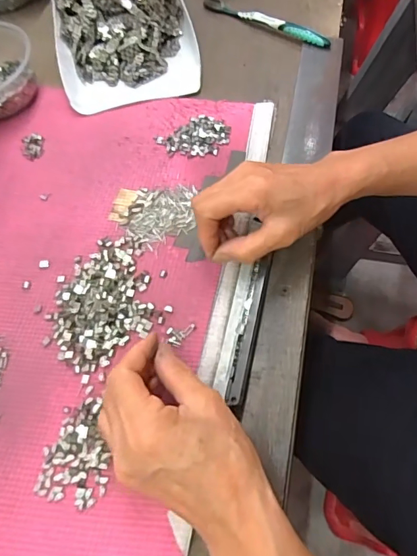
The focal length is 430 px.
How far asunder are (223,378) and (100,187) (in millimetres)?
226

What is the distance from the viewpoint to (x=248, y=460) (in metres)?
0.297

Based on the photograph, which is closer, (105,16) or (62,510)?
(62,510)

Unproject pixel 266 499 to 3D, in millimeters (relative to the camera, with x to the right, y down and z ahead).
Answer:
(39, 125, 292)

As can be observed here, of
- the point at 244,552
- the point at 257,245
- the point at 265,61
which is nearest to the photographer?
the point at 244,552

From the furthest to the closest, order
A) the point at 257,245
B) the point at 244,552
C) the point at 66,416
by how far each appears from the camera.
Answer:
the point at 66,416
the point at 257,245
the point at 244,552

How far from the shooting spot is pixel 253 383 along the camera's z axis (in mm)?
373

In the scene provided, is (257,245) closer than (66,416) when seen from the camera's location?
Yes

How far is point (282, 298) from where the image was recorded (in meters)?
0.390

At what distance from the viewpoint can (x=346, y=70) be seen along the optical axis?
130.5 cm

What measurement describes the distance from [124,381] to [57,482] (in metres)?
0.107

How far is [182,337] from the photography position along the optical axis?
14.98 inches

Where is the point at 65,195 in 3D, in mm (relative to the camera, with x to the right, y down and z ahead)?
(-137, -89, 449)

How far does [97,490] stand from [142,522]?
3.9cm

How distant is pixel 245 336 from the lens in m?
0.355

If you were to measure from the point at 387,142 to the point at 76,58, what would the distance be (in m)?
0.370

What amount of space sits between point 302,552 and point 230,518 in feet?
0.149

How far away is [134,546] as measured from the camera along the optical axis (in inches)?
13.64

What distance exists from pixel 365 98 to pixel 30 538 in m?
0.917

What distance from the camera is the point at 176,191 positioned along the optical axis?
424mm

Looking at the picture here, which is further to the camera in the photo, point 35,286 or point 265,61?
point 265,61

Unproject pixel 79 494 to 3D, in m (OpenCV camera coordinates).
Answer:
(-0.083, 0.139, 0.360)

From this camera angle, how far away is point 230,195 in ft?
1.036
